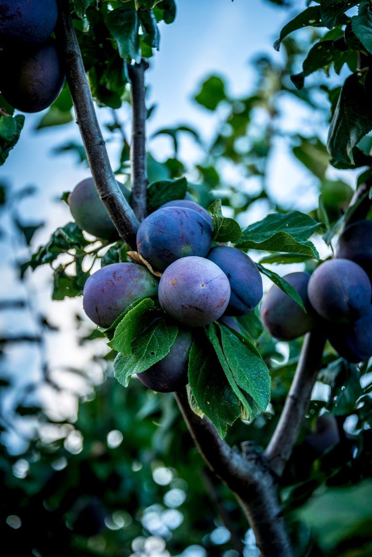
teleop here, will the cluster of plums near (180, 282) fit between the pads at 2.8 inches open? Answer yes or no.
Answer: no
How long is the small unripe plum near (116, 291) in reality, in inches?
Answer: ~1.8 inches
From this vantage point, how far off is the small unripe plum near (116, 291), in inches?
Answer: ~17.7 inches
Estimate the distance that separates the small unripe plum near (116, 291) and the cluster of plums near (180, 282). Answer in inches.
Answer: ~1.8 inches
